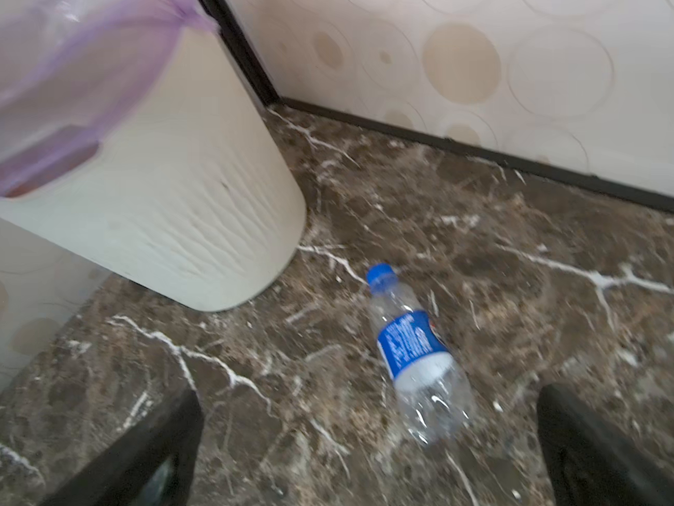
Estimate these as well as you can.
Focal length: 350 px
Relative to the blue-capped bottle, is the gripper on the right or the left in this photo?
Left
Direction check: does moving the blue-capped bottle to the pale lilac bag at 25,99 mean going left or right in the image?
Left
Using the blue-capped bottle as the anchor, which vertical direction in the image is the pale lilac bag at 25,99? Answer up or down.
Up
